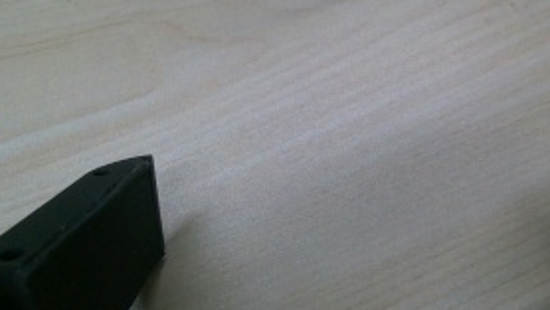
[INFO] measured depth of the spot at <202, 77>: 0.13 metres
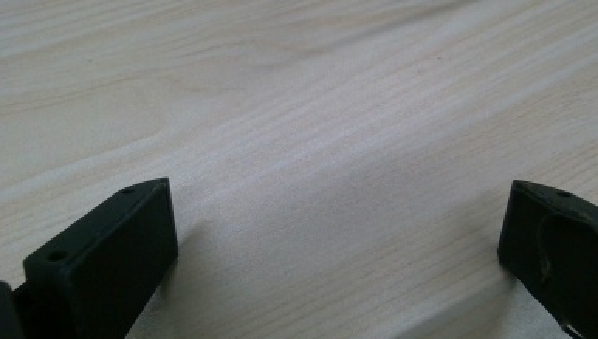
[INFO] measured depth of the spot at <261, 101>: 0.13 metres
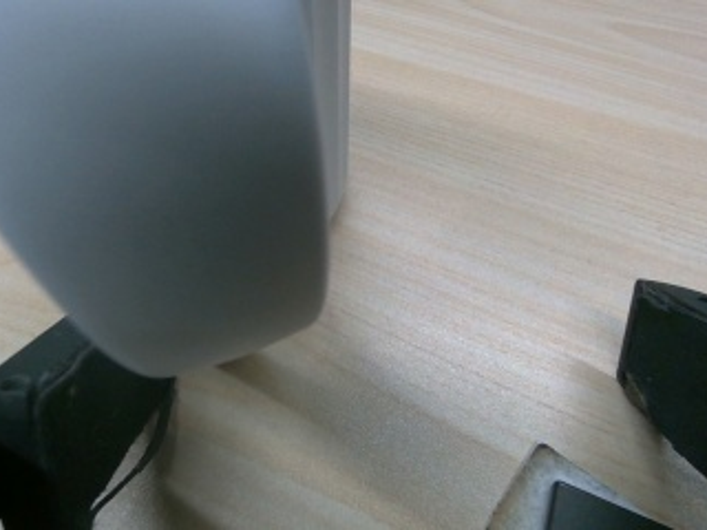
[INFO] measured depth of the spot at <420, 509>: 0.09 metres
